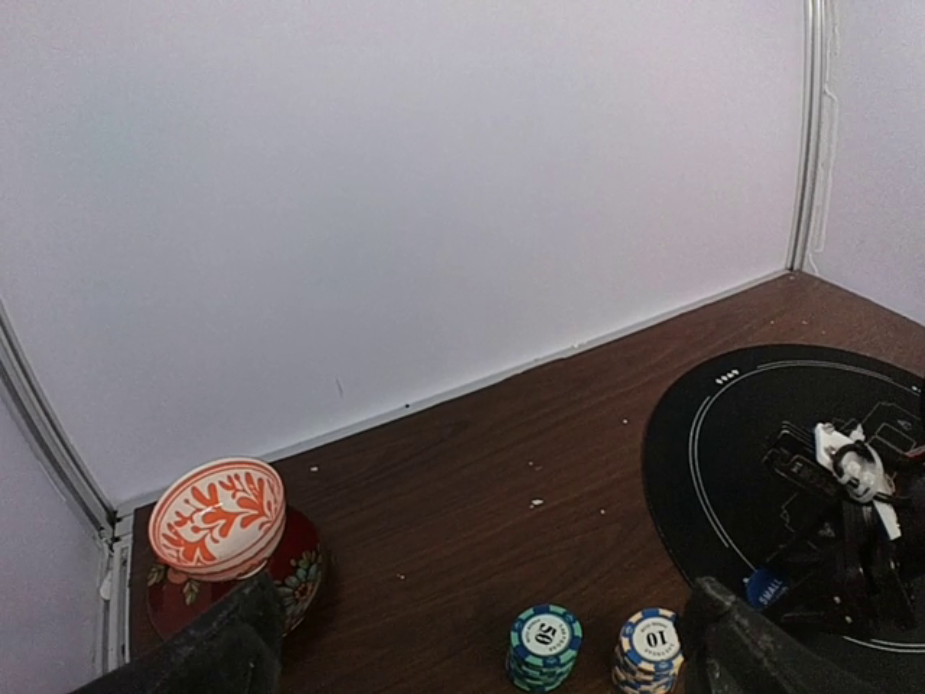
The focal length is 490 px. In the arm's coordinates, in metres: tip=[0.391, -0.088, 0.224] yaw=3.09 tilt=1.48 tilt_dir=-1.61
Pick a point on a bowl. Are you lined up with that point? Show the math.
Bowl: at (217, 524)
Where the gripper would land if lowered vertically: below the image
Offset right in the image ≈ -0.235 m
Offset up in the image ≈ 0.179 m
Image right, in the arm's axes = (cos(yaw), sin(yaw)) = (cos(3.09), sin(3.09)) = (-0.999, 0.052)
Image up, in the arm's axes = (-sin(yaw), cos(yaw)) = (-0.052, -0.999)
Move = offset right · image right + offset up · image up = -0.235 · (-0.999, 0.052) + 0.179 · (-0.052, -0.999) = (0.225, -0.191) m
New position = tip + move = (0.391, -0.088) + (0.225, -0.191) = (0.616, -0.279) m
Distance to move = √(0.225² + (-0.191)²) = 0.295 m
Lined up (within 0.02 m)? 0.295 ≥ 0.02, so no
